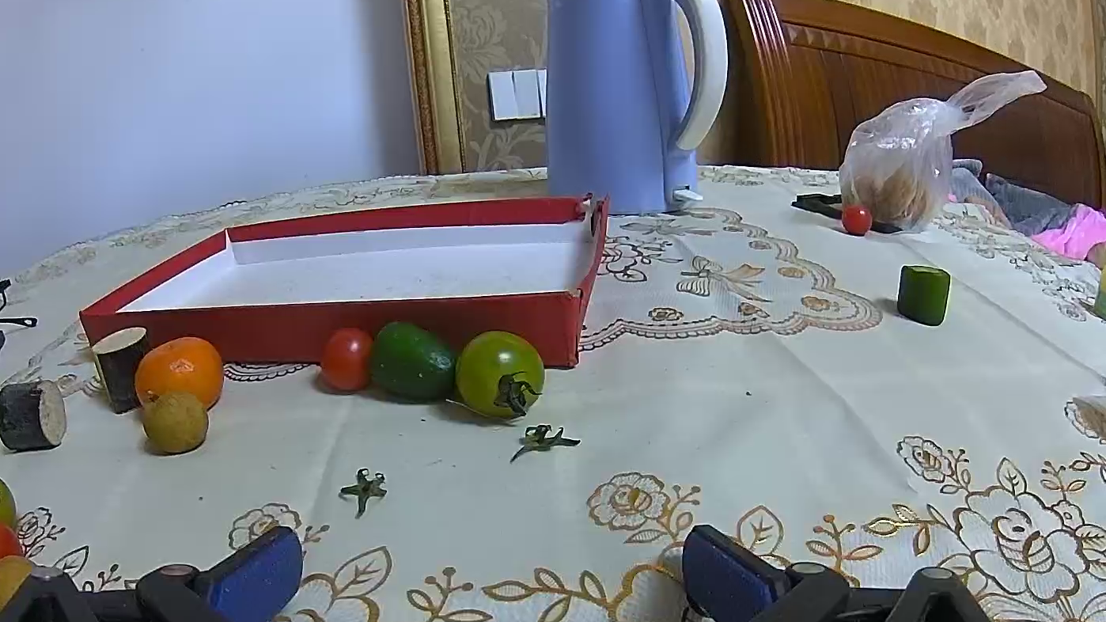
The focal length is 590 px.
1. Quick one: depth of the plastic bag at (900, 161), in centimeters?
38.9 centimeters
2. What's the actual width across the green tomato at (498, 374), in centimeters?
3.4 centimeters
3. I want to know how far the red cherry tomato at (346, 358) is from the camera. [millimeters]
255 millimeters
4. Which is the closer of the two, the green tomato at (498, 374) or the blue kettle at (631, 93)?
the green tomato
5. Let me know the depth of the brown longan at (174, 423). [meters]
0.219 meters
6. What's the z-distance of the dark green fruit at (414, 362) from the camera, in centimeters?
23.9 centimeters
